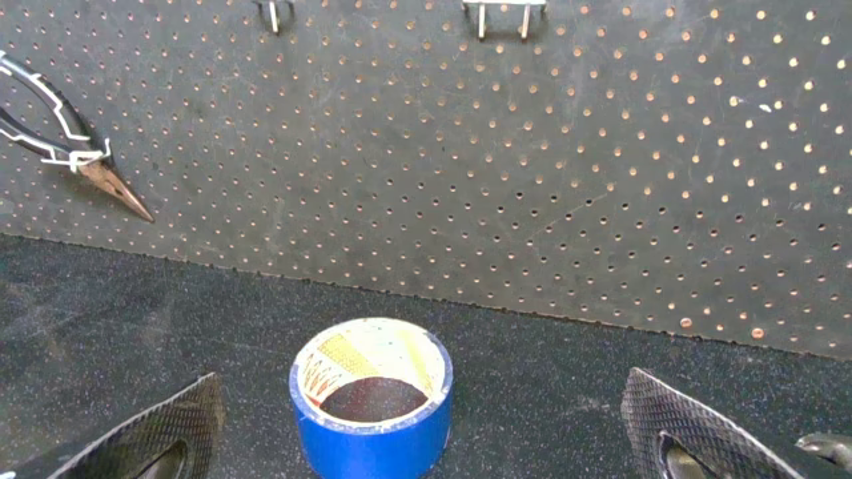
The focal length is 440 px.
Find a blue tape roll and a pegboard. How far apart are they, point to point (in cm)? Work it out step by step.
Blue tape roll: pixel (392, 447), depth: about 22.1 cm
Pegboard: pixel (590, 172), depth: about 31.4 cm
Offset in the image plane: about 20.7 cm
Depth offset = 31.4 - 22.1 = 9.3 cm
Straight-line distance = sqrt(offset in the image plane^2 + depth offset^2) = sqrt(20.7^2 + 9.3^2) = 22.7 cm
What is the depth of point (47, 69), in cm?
38.2
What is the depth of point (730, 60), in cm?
26.9
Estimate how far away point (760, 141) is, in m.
0.282
